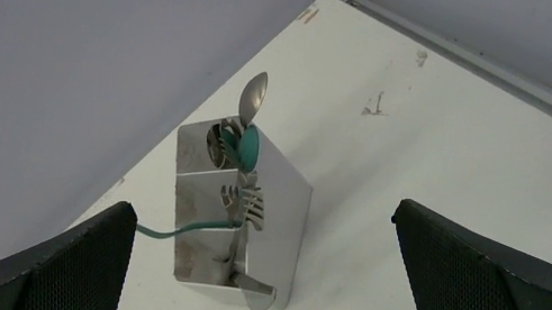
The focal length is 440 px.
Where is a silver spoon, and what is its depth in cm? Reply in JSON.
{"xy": [254, 92], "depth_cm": 37.8}
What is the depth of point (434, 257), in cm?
11.8
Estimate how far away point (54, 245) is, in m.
0.104
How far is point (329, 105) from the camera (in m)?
0.552
